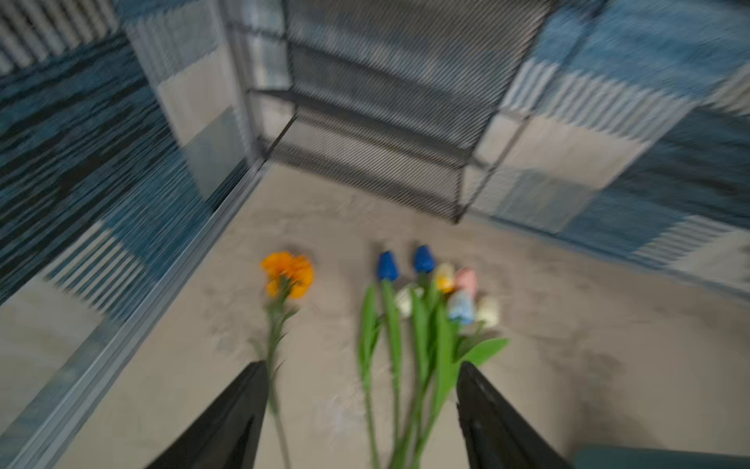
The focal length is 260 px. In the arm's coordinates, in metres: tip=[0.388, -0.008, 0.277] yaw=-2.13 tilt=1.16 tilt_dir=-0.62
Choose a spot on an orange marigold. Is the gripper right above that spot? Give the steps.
Orange marigold: pixel (279, 264)
Spot straight below the gripper: (326, 434)
Gap right in the picture ~ -0.079 m
Gap up in the picture ~ 0.175 m
Picture right, in the arm's axes = (cos(yaw), sin(yaw)) = (cos(-2.13), sin(-2.13)) = (-0.531, -0.848)
Picture up, in the arm's axes = (-sin(yaw), cos(yaw)) = (0.848, -0.531)
Move = gap right * picture right + gap up * picture up = -0.079 * (-0.531, -0.848) + 0.175 * (0.848, -0.531) = (0.190, -0.026) m
Goal = tip + move = (0.388, -0.008) + (0.190, -0.026) = (0.578, -0.034) m
Distance to move = sqrt(0.190**2 + (-0.026)**2) = 0.192 m
Lined up (within 0.02 m)? 0.192 >= 0.02, so no
